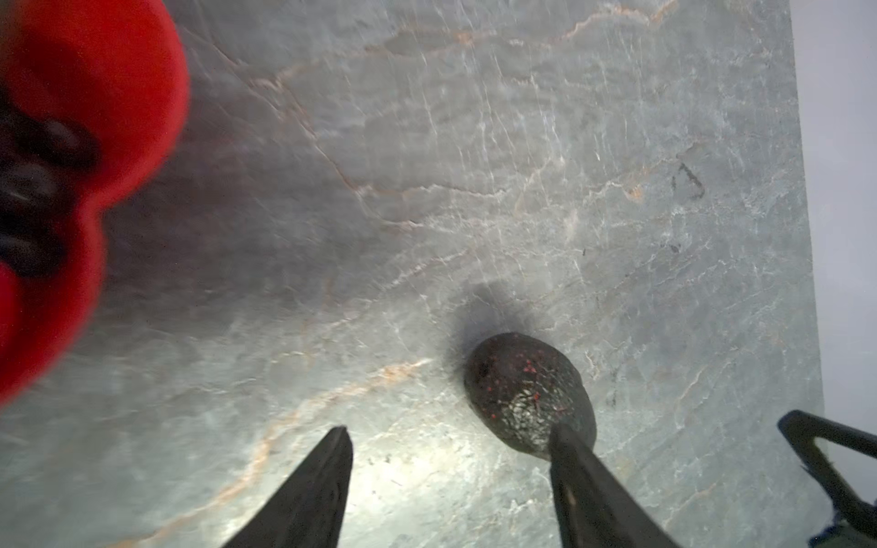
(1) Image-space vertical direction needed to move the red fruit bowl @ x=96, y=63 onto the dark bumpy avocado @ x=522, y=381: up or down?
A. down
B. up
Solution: A. down
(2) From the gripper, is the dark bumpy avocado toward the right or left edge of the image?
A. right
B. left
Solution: A. right
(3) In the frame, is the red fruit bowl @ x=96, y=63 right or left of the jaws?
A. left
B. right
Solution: A. left
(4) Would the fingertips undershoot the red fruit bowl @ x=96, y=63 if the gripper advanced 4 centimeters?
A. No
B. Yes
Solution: B. Yes
